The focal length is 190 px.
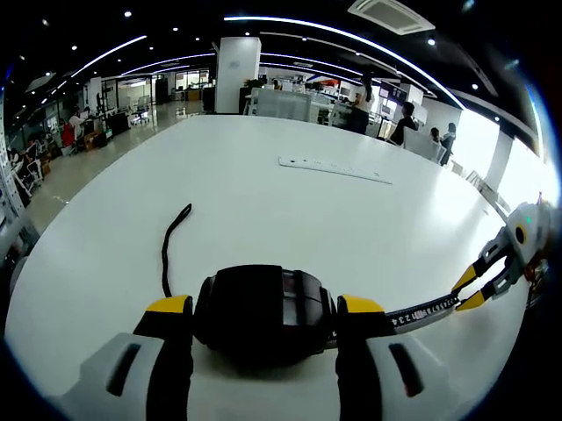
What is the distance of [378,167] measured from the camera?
1.588ft

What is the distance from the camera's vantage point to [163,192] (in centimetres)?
26.2

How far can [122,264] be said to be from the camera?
0.499ft

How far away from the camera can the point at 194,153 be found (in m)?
0.389

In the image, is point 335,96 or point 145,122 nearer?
point 145,122

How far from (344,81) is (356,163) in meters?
6.701

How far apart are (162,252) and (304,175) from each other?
0.282 m

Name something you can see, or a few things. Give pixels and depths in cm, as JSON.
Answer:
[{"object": "thin black strap", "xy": [165, 253], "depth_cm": 17.2}, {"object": "black tape measure case", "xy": [262, 338], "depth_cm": 6.9}]

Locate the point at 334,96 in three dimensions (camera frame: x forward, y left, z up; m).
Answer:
(4.876, -1.968, 3.754)

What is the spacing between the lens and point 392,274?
18.6cm

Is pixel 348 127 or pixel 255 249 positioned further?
pixel 348 127

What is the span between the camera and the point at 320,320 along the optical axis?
0.076 meters

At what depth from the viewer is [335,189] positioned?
32.8 centimetres

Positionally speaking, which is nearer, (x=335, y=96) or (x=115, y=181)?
(x=115, y=181)

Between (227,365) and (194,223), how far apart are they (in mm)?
168

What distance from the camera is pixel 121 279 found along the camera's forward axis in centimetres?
13.8

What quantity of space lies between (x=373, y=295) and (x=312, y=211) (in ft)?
0.476

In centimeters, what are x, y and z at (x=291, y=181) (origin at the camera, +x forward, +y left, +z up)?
(32.8, -3.3, 5.7)
